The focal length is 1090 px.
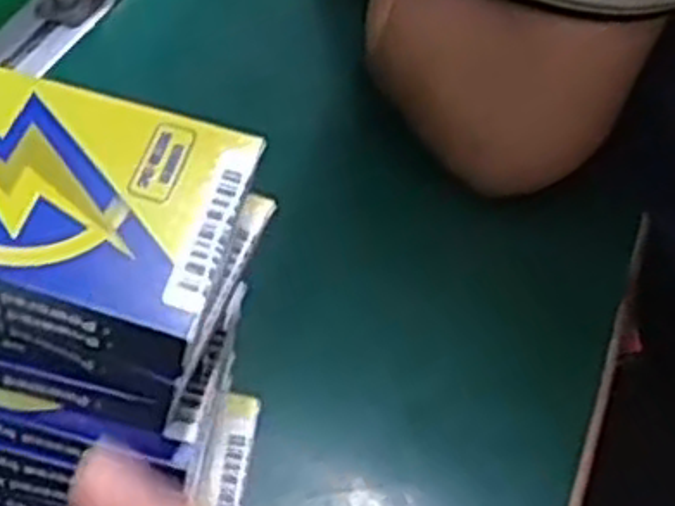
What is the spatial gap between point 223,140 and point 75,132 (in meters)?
0.04

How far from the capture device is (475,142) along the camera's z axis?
1.666 feet

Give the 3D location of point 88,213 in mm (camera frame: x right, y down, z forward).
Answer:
(-67, -10, 291)

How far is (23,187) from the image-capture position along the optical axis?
29.1cm

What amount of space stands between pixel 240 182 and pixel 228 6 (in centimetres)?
39.8

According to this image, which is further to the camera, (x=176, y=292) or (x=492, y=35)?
(x=492, y=35)

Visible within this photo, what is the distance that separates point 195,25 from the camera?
0.69 metres

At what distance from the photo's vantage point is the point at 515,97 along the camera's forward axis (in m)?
0.47

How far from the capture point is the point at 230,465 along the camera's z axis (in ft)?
1.30

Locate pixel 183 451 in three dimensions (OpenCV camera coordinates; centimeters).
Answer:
(-4.5, 5.8, 32.3)

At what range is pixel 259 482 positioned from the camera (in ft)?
2.52

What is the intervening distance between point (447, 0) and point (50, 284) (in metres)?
0.25

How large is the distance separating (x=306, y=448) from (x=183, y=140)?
0.47 metres

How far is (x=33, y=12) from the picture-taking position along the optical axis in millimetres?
591

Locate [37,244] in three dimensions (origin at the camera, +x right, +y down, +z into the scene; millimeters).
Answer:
(-79, -2, 281)

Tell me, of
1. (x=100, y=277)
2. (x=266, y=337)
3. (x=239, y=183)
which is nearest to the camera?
(x=100, y=277)

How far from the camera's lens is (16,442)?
0.32 m

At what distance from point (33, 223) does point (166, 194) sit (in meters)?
0.04

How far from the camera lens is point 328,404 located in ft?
2.41

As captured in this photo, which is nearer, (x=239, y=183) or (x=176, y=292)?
(x=176, y=292)

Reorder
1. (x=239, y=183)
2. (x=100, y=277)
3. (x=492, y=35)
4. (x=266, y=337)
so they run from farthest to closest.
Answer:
(x=266, y=337), (x=492, y=35), (x=239, y=183), (x=100, y=277)

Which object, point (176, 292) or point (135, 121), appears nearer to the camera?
point (176, 292)

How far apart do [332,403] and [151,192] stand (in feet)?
1.48
